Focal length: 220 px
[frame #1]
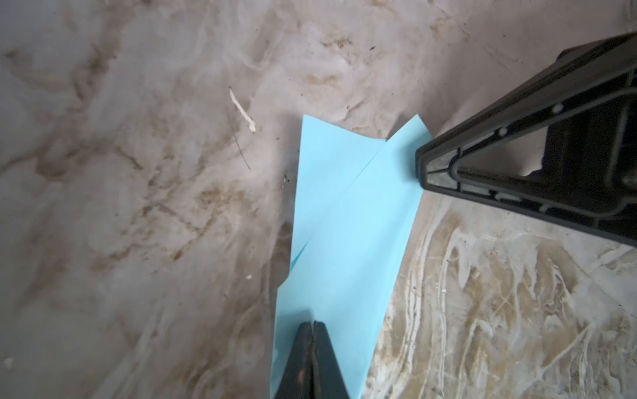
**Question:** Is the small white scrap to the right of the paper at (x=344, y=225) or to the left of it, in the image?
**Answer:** left

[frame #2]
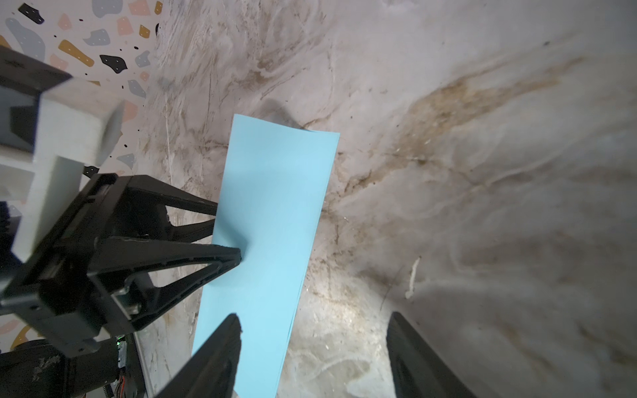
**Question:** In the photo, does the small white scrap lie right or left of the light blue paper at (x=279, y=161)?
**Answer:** right

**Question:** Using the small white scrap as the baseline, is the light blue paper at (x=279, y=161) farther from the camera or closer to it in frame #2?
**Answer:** farther

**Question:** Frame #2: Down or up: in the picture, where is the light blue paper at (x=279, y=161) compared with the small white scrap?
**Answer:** up

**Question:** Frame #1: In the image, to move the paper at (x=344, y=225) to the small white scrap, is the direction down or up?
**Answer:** up

